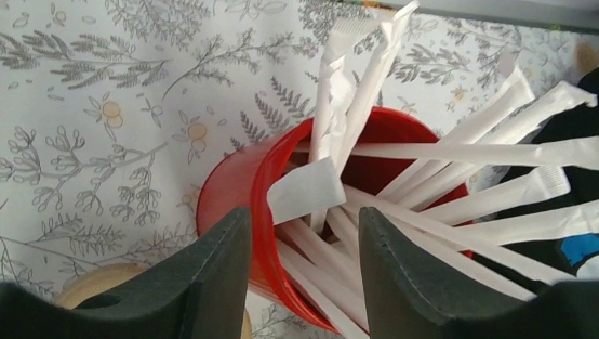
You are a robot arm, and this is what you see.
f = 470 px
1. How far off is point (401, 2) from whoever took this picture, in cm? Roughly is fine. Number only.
41
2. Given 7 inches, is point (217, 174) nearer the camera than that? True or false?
false
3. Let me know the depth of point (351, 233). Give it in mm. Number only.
216
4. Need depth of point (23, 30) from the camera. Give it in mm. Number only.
292
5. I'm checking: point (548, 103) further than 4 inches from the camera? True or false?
true
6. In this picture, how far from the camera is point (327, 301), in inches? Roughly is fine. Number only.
8
